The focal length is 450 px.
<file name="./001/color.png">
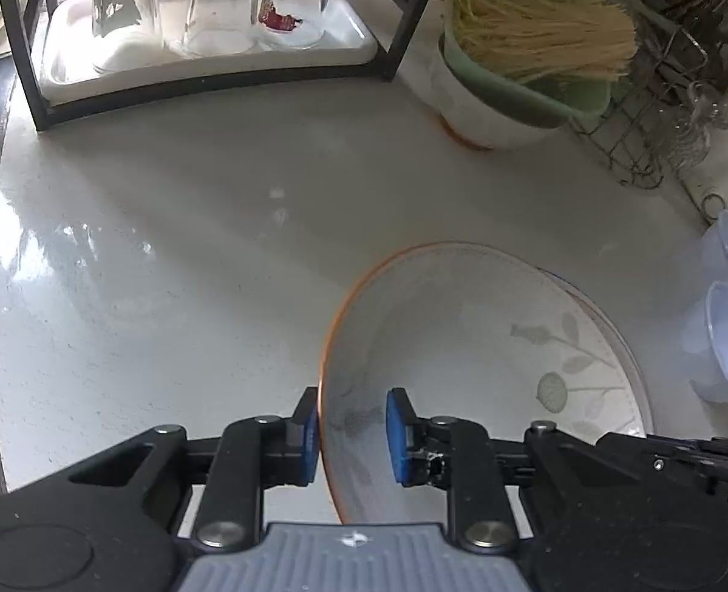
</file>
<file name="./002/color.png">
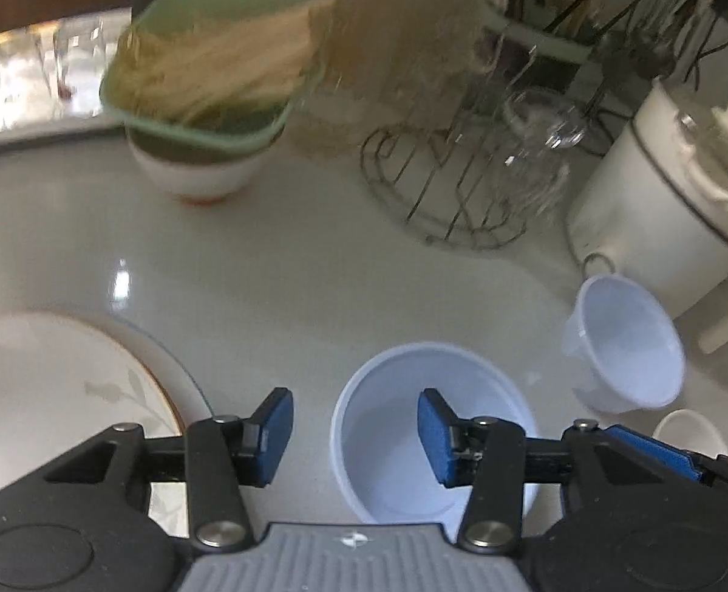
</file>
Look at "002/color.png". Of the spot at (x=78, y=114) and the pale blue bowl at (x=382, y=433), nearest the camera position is the pale blue bowl at (x=382, y=433).
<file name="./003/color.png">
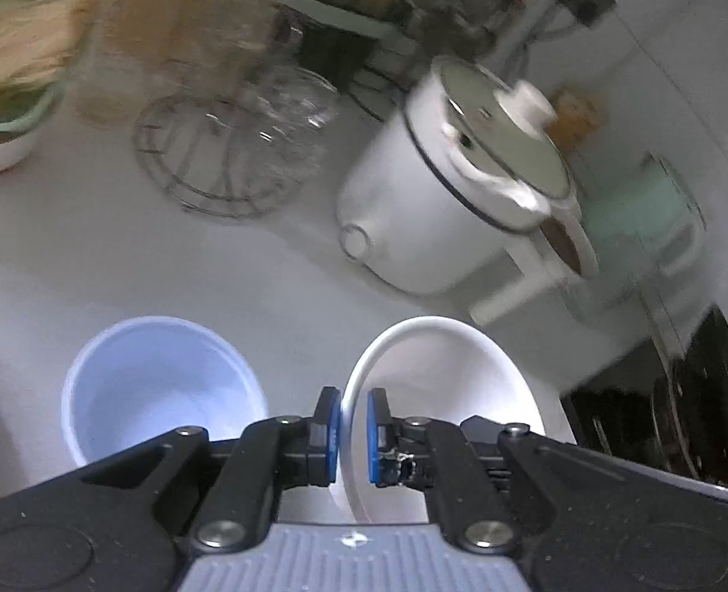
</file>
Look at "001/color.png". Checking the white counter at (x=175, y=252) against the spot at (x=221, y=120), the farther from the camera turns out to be the spot at (x=221, y=120).
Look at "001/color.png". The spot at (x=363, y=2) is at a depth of 42.3 cm.
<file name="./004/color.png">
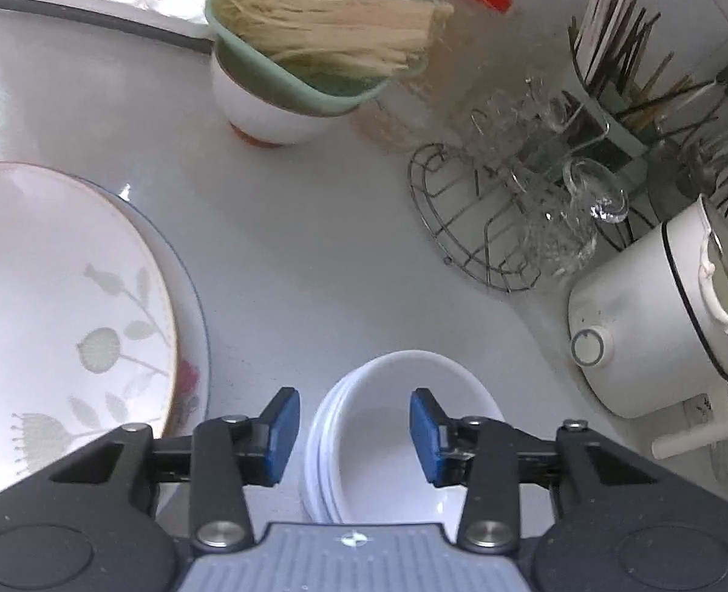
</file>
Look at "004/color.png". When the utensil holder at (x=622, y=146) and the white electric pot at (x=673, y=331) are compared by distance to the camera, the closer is the white electric pot.
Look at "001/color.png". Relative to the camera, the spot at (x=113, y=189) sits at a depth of 24.9 cm.
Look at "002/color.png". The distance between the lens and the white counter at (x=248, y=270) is 31.2 cm.
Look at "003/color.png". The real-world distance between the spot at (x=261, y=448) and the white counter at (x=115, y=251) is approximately 28.8 cm.
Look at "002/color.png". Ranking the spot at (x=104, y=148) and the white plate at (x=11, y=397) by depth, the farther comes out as the spot at (x=104, y=148).
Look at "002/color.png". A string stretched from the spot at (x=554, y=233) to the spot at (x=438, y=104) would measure 16.9 cm.
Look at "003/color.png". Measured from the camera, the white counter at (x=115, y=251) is 31.3 cm away.
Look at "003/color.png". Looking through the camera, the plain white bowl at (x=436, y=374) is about 20.2 cm away.
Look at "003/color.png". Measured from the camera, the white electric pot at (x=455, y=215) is 36.9 cm away.
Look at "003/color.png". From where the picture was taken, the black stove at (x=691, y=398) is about 52.5 cm away.
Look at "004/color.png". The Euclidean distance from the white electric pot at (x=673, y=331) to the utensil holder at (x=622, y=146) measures 26.2 cm.
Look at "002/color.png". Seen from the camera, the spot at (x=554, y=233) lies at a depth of 42.3 cm.
